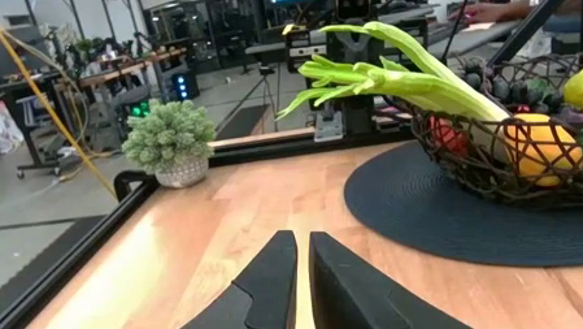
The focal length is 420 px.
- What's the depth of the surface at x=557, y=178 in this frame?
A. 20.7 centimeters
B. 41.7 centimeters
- B
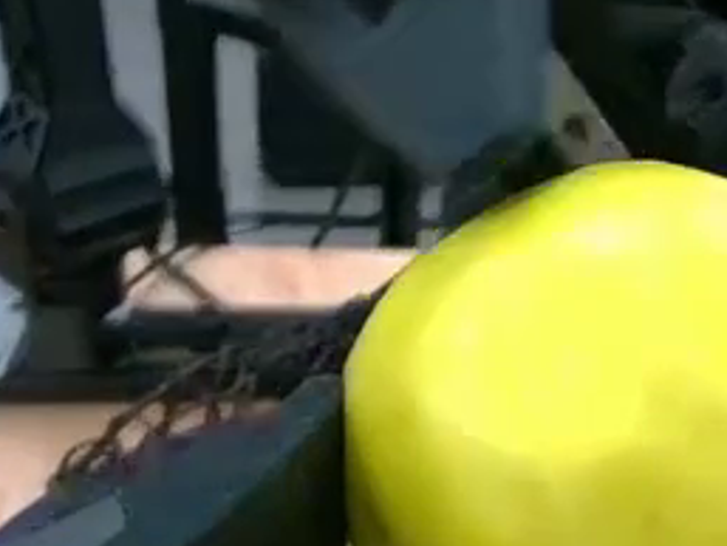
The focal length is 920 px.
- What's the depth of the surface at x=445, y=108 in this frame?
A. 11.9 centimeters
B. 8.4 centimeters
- A
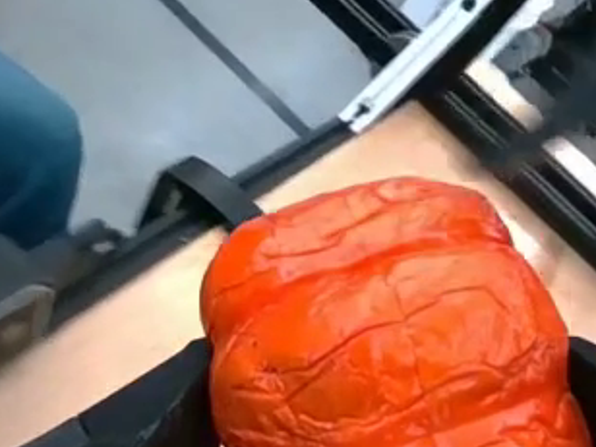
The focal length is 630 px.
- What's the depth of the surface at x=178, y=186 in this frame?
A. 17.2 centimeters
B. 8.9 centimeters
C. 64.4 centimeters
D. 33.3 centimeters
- D
